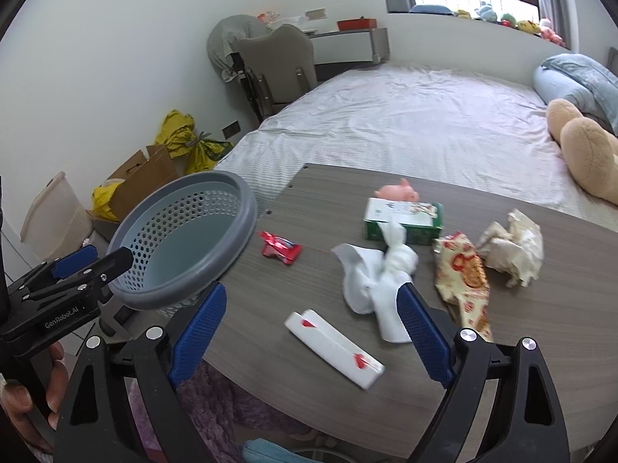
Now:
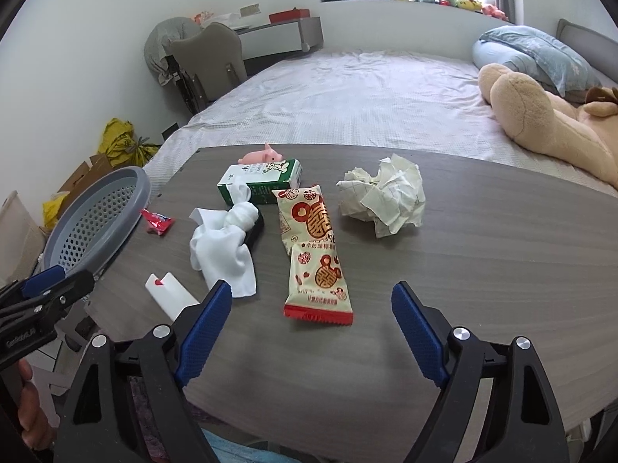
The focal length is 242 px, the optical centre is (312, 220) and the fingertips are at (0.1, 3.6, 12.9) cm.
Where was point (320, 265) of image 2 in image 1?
[481, 314]
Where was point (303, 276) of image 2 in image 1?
[468, 323]
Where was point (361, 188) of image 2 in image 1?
[513, 249]
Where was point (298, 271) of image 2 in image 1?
[464, 319]
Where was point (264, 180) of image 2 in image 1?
[416, 223]
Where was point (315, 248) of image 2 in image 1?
[477, 299]
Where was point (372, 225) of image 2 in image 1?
[507, 276]
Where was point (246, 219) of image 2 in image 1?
[412, 266]
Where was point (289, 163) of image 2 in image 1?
[437, 208]
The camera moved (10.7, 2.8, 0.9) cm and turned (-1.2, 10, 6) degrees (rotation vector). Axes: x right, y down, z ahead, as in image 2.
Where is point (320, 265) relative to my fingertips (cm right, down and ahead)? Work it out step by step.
Match in image 1: (481, 314)
Lens distortion: too large to triangulate
Depth by eye: about 15.9 cm
Right of the camera = (x - centre x) * depth / focal length = (320 - 312) * 15.9 / 242 = 0.5 cm
Down from the camera = (y - centre y) * depth / focal length = (265 - 220) * 15.9 / 242 = 3.0 cm
Offset = (right, down, depth) - fingertips = (0.5, 3.0, 15.9) - (0.1, 3.6, 12.9) = (0.4, -0.6, 3.0) cm
Between the fingers? no
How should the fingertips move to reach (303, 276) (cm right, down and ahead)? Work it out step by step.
Match in image 1: (468, 323)
Lens distortion: too large to triangulate
Depth by eye: about 15.7 cm
Right of the camera = (x - centre x) * depth / focal length = (303 - 312) * 15.7 / 242 = -0.6 cm
Down from the camera = (y - centre y) * depth / focal length = (276 - 220) * 15.7 / 242 = 3.6 cm
Offset = (right, down, depth) - fingertips = (-0.6, 3.6, 15.7) - (0.1, 3.6, 12.9) = (-0.7, 0.0, 2.8) cm
Between the fingers? no
